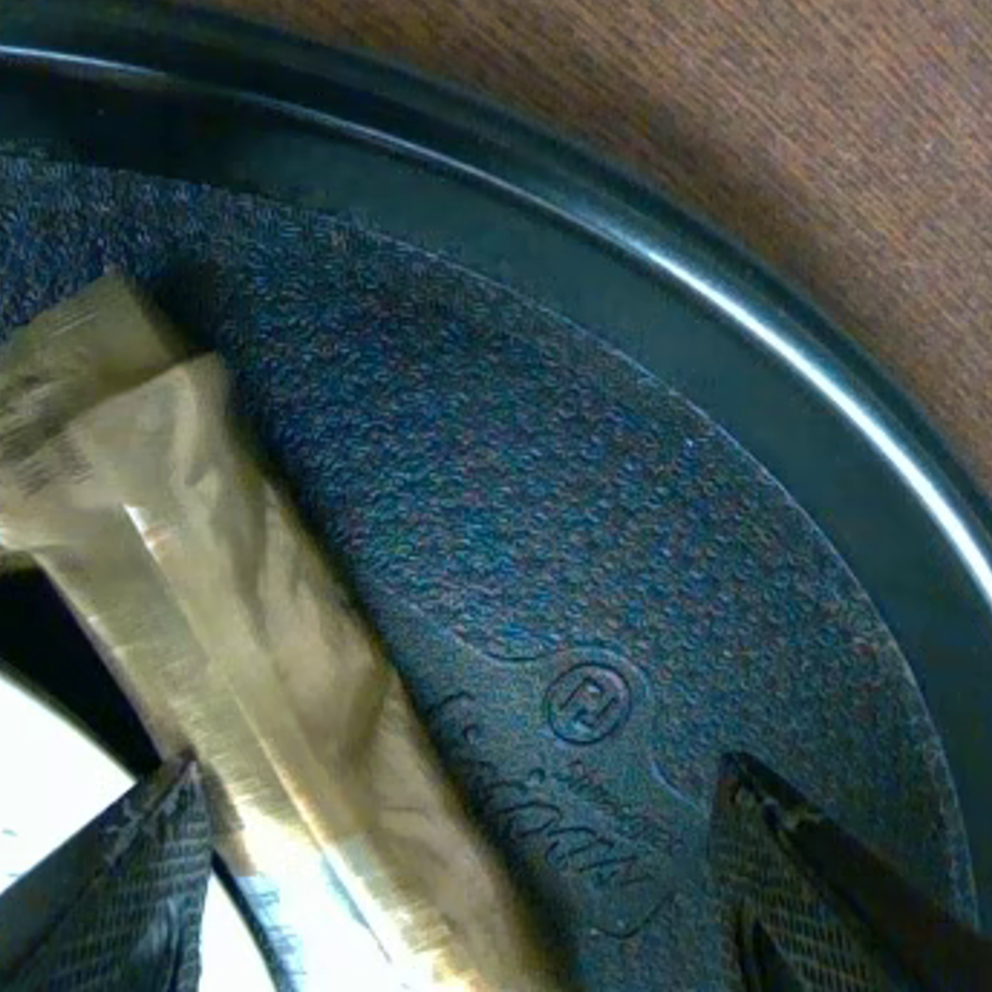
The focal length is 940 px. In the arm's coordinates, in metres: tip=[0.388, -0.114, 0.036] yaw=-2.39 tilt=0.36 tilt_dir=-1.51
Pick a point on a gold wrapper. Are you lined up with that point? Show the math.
Gold wrapper: pixel (220, 632)
Going straight down, the gripper lands at: (389, 649)
Offset right in the image ≈ -0.023 m
Offset up in the image ≈ 0.009 m
Image right, in the arm's axes = (cos(yaw), sin(yaw)) = (cos(-2.39), sin(-2.39)) = (-0.731, -0.683)
Image up, in the arm's axes = (-sin(yaw), cos(yaw)) = (0.683, -0.731)
Move = offset right × image right + offset up × image up = -0.023 × (-0.731, -0.683) + 0.009 × (0.683, -0.731) = (0.023, 0.009) m
New position = tip + move = (0.388, -0.114) + (0.023, 0.009) = (0.411, -0.105) m
Distance to move = √(0.023² + 0.009²) = 0.025 m
Lined up (within 0.02 m)? 0.025 ≥ 0.02, so no
